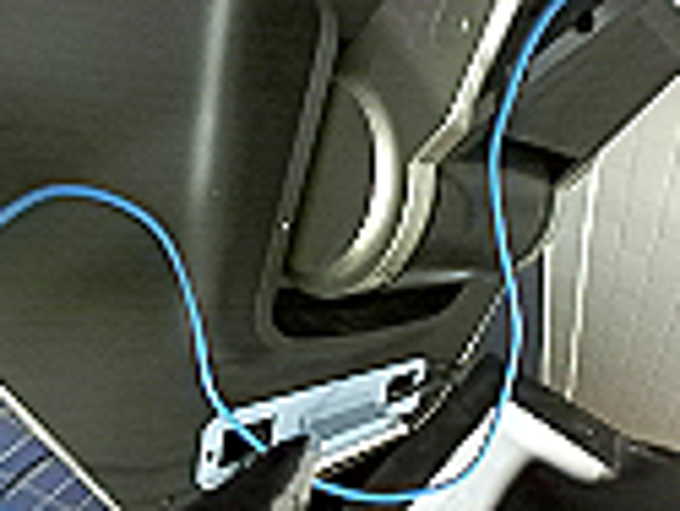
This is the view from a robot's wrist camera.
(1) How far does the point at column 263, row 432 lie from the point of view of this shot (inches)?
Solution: 13.4
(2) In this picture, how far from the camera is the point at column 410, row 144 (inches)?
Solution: 8.4
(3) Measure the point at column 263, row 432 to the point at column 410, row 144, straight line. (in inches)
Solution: 9.0
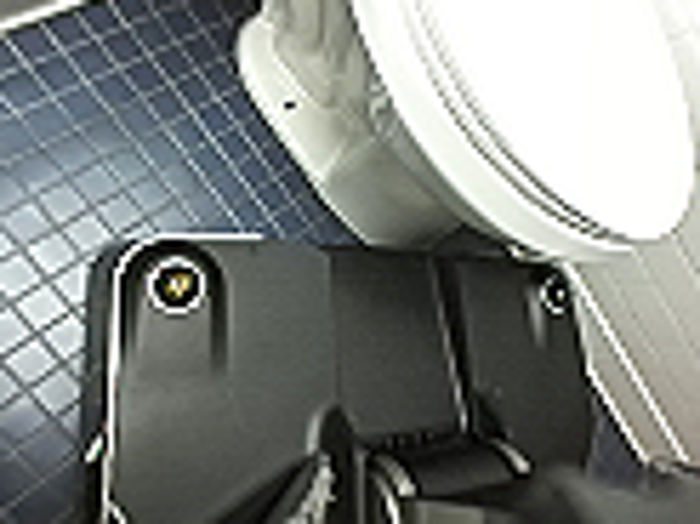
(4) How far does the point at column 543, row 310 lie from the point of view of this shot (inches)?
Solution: 29.4
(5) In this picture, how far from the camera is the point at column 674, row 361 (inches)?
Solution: 40.1
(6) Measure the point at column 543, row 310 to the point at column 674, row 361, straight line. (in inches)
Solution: 19.6
